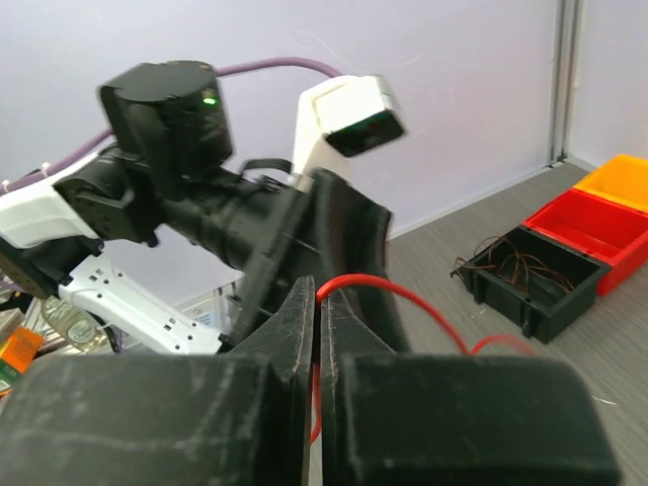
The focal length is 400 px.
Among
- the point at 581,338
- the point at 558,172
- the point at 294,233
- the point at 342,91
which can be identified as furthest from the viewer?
the point at 558,172

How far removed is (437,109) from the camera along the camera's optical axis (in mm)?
750

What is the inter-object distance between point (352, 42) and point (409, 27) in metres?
0.100

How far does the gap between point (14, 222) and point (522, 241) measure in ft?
2.177

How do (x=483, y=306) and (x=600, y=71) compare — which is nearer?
(x=483, y=306)

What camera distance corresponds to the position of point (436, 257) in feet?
2.373

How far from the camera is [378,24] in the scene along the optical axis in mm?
638

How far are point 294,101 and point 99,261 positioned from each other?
15.42 inches

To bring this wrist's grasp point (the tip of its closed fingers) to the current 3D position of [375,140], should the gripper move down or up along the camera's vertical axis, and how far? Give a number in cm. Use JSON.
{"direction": "up", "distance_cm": 7.9}

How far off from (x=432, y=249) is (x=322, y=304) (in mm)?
653

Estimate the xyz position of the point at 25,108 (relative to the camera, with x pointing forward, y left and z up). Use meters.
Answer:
(0.572, 0.437, 0.195)

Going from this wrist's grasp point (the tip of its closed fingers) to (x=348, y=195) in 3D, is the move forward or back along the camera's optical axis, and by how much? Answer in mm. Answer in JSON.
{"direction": "forward", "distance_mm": 69}

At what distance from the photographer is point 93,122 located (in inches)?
23.78

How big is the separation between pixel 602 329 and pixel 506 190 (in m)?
0.357

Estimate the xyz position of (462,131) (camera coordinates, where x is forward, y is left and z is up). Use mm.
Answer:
(789, -273, 223)

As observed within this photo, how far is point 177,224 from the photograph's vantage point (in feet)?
0.896

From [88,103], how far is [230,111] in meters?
0.208

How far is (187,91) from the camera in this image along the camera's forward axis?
20.9cm

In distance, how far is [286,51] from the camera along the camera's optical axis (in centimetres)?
62.1

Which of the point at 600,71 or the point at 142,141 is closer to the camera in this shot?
the point at 142,141

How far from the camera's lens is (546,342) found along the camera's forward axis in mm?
533

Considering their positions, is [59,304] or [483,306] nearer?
[483,306]

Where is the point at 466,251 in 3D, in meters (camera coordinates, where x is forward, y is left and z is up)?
(0.713, -0.253, -0.016)

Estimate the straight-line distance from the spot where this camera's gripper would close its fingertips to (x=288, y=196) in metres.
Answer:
0.073

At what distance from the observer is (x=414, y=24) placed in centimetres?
65.2

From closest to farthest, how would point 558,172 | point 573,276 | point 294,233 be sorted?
point 294,233 → point 573,276 → point 558,172

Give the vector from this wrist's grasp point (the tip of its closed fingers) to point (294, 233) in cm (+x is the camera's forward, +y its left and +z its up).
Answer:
(5.2, 1.3, 2.3)
